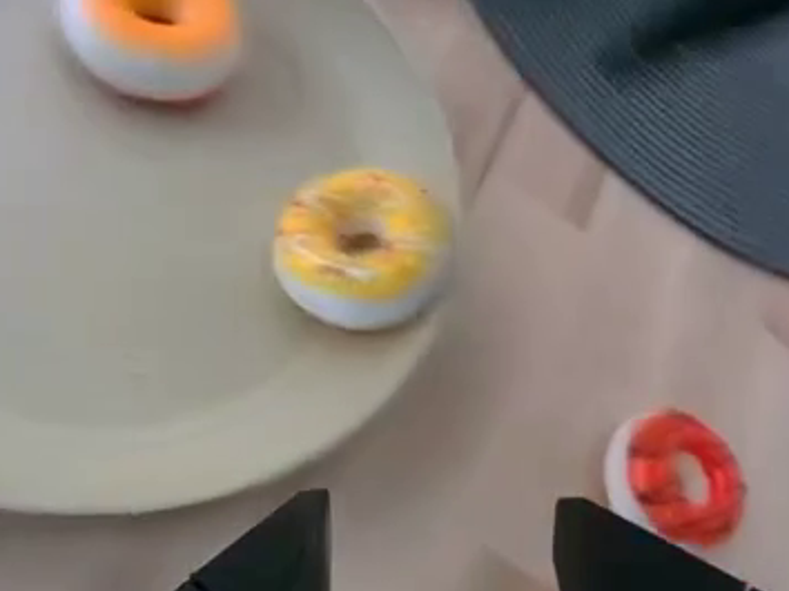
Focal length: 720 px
Q: If the small orange donut at (x=152, y=25) were knocked directly away from the small yellow donut at (x=362, y=241), would it slide toward the right or left edge of the picture?
A: Left
Q: If the small orange donut at (x=152, y=25) tows the small yellow donut at (x=362, y=241) behind it, which way is the pair heading in the image, right or left?
A: Left
